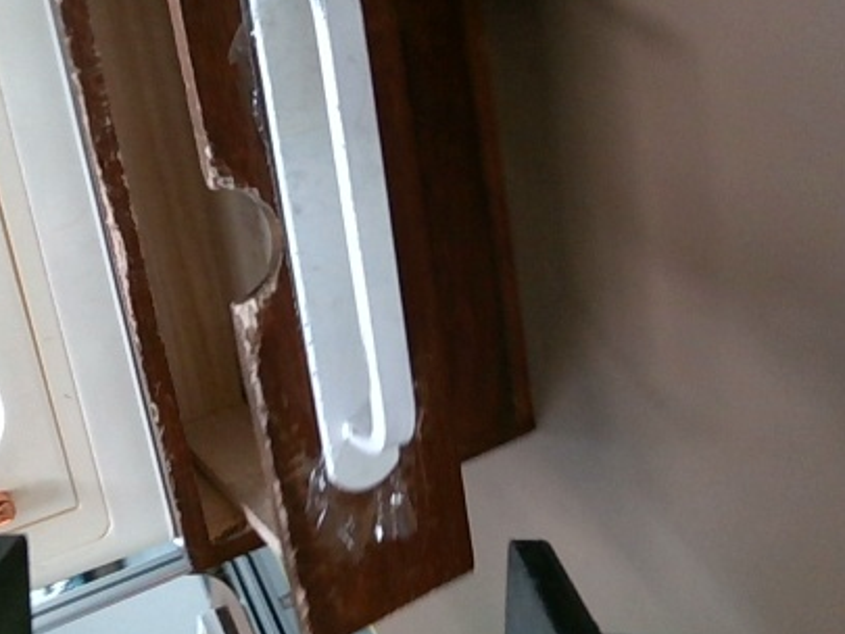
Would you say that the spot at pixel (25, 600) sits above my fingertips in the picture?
No.
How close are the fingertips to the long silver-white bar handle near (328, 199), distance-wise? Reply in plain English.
The distance from the fingertips to the long silver-white bar handle near (328, 199) is 5.3 inches.
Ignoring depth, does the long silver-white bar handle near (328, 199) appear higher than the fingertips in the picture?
Yes.
